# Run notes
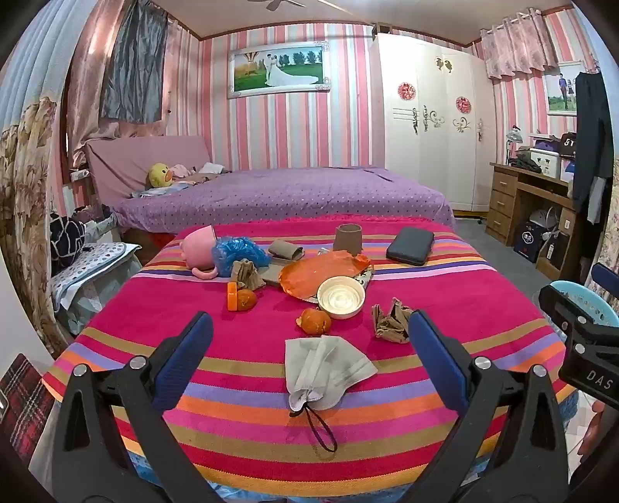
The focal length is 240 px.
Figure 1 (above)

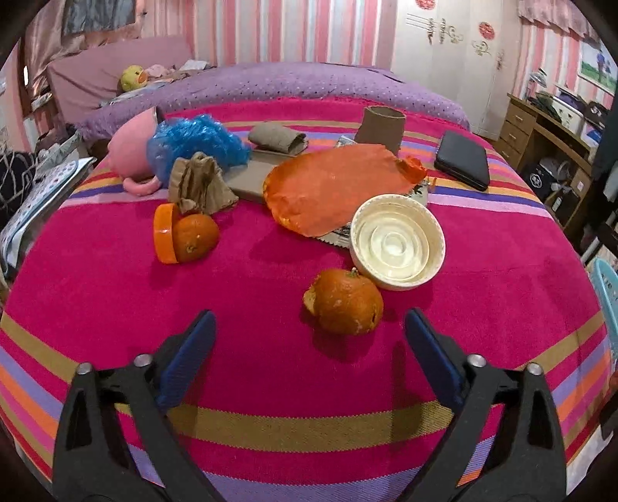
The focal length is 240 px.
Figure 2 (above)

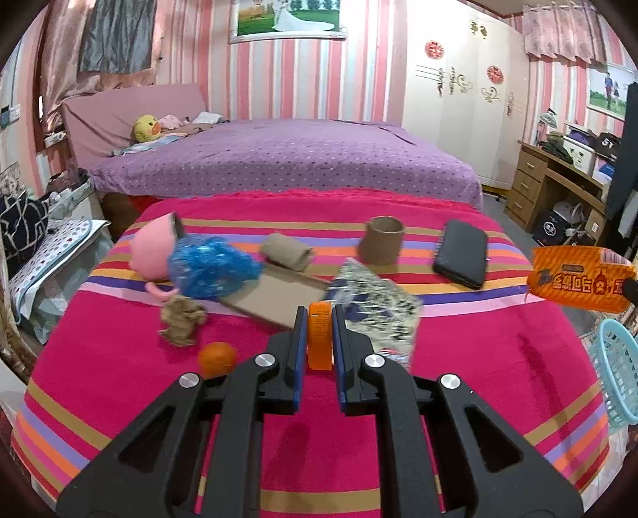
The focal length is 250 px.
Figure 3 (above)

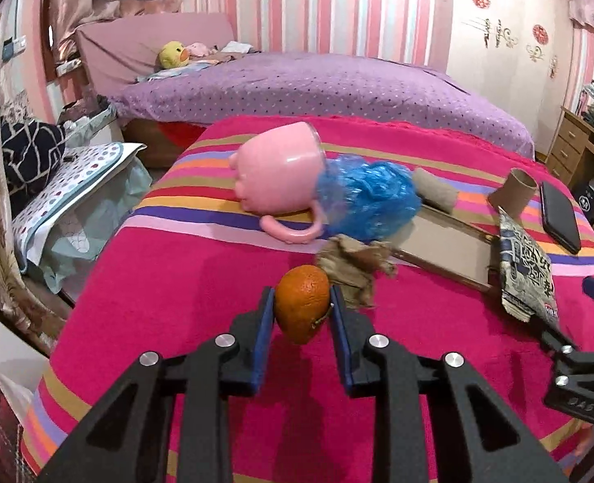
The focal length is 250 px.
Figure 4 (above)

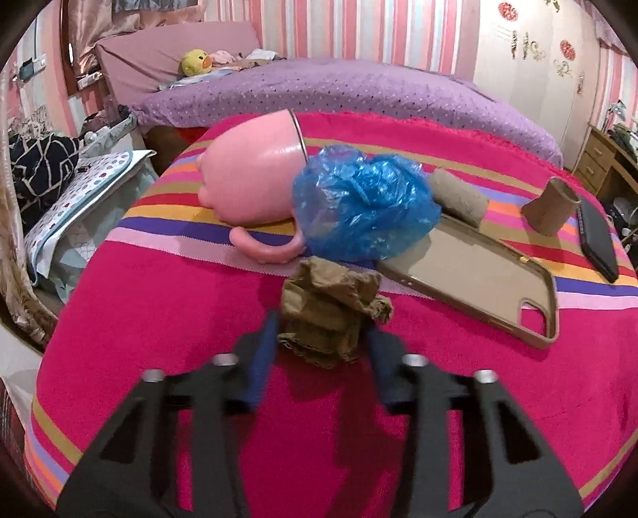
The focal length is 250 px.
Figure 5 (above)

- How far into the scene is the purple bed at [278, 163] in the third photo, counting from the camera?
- 36.4 inches
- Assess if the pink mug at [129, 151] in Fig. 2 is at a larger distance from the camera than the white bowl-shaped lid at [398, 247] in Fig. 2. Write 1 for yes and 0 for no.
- 1
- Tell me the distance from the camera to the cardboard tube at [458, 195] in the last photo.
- 6.6 inches
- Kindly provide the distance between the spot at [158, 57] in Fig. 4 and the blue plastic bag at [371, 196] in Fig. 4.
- 74.9 inches
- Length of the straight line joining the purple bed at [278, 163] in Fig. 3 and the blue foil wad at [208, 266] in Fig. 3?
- 31.4 inches
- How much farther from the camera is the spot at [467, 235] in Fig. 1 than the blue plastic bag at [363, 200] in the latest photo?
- 71.6 inches
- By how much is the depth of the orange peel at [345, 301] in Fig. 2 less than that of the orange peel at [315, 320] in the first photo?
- 6.1 inches
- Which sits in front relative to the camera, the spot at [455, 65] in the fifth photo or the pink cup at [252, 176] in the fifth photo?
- The pink cup at [252, 176] in the fifth photo
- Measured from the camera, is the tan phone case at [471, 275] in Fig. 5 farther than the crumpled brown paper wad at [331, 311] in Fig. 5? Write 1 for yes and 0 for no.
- 1
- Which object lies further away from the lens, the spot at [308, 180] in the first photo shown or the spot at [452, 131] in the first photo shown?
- The spot at [452, 131] in the first photo shown
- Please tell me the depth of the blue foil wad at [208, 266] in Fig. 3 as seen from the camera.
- 8.7 inches
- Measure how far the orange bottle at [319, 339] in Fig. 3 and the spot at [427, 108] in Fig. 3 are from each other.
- 97.7 inches
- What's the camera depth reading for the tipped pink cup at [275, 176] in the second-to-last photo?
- 7.3 inches
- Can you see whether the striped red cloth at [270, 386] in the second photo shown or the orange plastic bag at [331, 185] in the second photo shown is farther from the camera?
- The orange plastic bag
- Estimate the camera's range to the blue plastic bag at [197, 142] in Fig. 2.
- 6.9 inches
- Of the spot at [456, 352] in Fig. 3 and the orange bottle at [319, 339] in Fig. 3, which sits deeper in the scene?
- The spot at [456, 352] in Fig. 3
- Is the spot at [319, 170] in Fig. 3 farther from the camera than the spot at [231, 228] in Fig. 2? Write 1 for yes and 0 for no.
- 1
